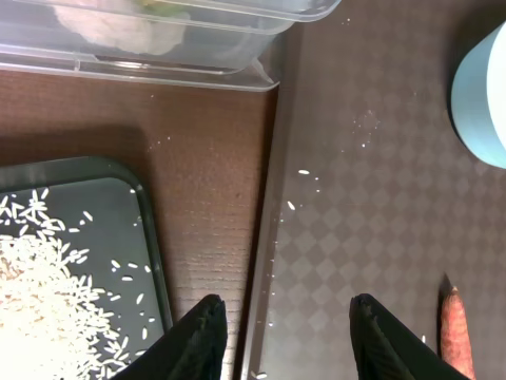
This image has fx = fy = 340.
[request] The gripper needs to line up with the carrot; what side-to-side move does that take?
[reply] 12.5 cm right
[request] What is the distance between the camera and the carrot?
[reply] around 24.5 cm
